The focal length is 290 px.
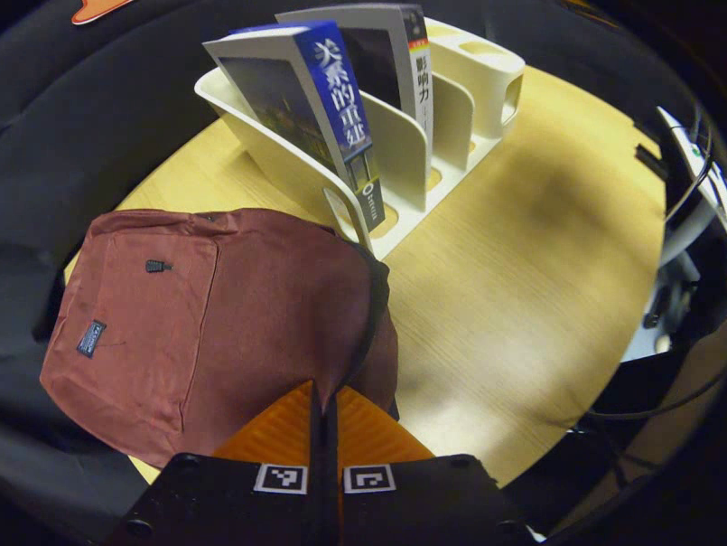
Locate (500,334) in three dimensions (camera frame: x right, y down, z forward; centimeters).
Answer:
(13.9, 6.8, 25.9)

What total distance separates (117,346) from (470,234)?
40.7 centimetres

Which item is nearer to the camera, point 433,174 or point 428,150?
point 428,150

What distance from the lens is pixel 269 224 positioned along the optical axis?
25.9 cm

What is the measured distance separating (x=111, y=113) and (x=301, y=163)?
0.391m

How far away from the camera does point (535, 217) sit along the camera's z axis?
0.987 ft

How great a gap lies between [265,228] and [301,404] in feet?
0.639

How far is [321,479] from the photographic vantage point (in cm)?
6.7

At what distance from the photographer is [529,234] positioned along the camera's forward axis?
294 millimetres

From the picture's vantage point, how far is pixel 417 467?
2.72 inches

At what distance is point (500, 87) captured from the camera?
0.828 feet

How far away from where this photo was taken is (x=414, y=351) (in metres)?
0.264

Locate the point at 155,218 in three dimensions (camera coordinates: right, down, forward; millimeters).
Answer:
(-228, -71, 256)

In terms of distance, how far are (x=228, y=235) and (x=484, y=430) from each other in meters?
0.338

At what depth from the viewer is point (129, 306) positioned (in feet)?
0.764

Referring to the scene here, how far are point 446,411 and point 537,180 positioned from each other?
1.093 feet

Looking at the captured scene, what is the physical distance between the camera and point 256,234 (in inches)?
10.15

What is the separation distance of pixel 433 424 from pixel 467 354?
3.22 inches

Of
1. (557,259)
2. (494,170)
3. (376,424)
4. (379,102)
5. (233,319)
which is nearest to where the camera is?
(376,424)

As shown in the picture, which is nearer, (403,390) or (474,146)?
(403,390)

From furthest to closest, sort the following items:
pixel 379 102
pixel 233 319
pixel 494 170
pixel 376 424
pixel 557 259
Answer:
pixel 494 170, pixel 557 259, pixel 233 319, pixel 379 102, pixel 376 424

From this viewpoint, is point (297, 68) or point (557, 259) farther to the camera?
point (557, 259)

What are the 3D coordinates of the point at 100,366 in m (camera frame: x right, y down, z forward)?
(-0.274, 0.118, 0.197)
